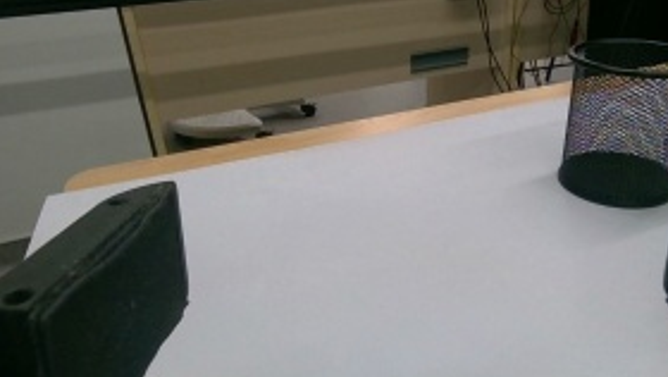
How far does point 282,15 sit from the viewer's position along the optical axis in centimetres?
144.9

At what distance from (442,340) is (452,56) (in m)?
1.535

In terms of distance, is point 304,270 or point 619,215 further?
point 619,215

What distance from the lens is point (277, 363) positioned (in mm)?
251

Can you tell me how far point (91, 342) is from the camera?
0.222 feet

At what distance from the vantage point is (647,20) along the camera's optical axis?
1371 mm

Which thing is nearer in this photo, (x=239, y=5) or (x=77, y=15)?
(x=77, y=15)

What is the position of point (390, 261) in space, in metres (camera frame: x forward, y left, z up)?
(0.316, -0.035, -0.044)

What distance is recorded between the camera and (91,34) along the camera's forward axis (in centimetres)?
129.9

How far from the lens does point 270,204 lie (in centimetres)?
39.0

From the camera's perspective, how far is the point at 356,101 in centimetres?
240.1

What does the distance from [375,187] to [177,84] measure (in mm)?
1188

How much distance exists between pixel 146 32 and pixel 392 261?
125.7 centimetres

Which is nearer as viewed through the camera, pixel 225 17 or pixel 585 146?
pixel 585 146

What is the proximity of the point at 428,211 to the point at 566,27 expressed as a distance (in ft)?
5.457

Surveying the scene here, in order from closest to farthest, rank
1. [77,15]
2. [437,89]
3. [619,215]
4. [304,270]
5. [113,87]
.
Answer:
[304,270], [619,215], [77,15], [113,87], [437,89]

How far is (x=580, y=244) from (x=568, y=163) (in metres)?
0.077

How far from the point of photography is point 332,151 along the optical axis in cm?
46.8

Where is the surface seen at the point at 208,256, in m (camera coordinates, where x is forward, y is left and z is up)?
(0.335, 0.078, -0.043)

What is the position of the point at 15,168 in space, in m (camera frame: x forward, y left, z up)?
(1.375, 0.810, 0.053)

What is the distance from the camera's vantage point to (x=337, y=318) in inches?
10.80

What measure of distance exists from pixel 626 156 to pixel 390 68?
1.344 metres

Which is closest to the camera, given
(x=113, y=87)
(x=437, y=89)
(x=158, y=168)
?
(x=158, y=168)
